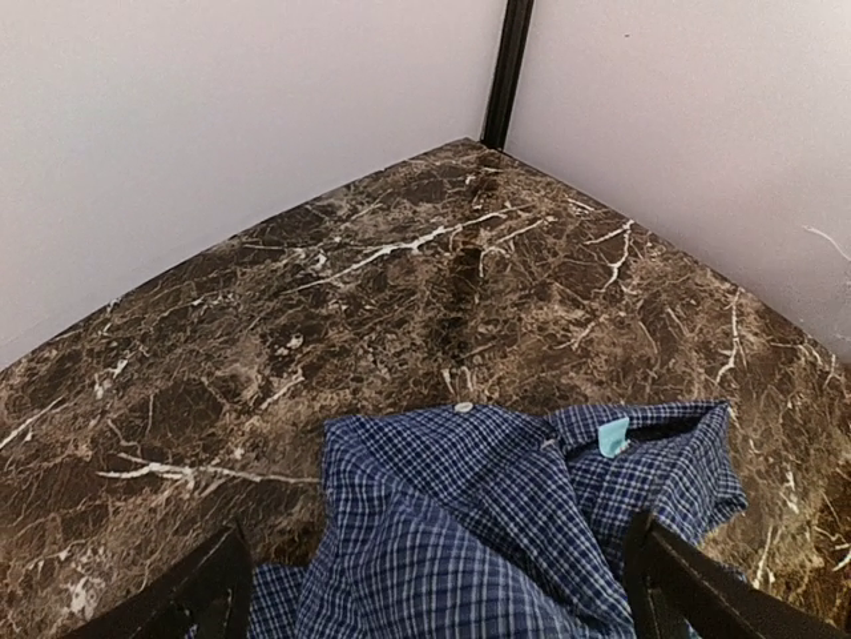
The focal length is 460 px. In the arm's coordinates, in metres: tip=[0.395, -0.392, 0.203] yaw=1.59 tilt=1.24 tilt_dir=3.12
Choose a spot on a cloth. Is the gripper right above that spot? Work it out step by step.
Cloth: pixel (408, 569)
Where the gripper would land: (407, 620)
Gap right in the picture ≈ 0.000 m
Gap up in the picture ≈ 0.023 m
Picture right, in the arm's axes = (cos(yaw), sin(yaw)) = (cos(1.59), sin(1.59)) = (-0.019, 1.000)
Picture up, in the arm's axes = (-sin(yaw), cos(yaw)) = (-1.000, -0.019)
Move = gap right × picture right + gap up × picture up = 0.000 × (-0.019, 1.000) + 0.023 × (-1.000, -0.019) = (-0.023, 0.000) m
Target = tip + move = (0.395, -0.392) + (-0.023, 0.000) = (0.372, -0.392) m
Length of the move = √((-0.023)² + 0.000²) = 0.023 m
Lined up (within 0.02 m)? 0.023 ≥ 0.02, so no
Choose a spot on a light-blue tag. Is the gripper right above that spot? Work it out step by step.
Light-blue tag: pixel (613, 433)
Where the gripper would land: (407, 620)
Gap right in the picture ≈ 0.111 m
Gap up in the picture ≈ 0.092 m
Picture right, in the arm's axes = (cos(yaw), sin(yaw)) = (cos(1.59), sin(1.59)) = (-0.019, 1.000)
Picture up, in the arm's axes = (-sin(yaw), cos(yaw)) = (-1.000, -0.019)
Move = gap right × picture right + gap up × picture up = 0.111 × (-0.019, 1.000) + 0.092 × (-1.000, -0.019) = (-0.094, 0.109) m
Target = tip + move = (0.395, -0.392) + (-0.094, 0.109) = (0.301, -0.283) m
Length of the move = √((-0.094)² + 0.109²) = 0.144 m
Lined up (within 0.02 m)? 0.144 ≥ 0.02, so no
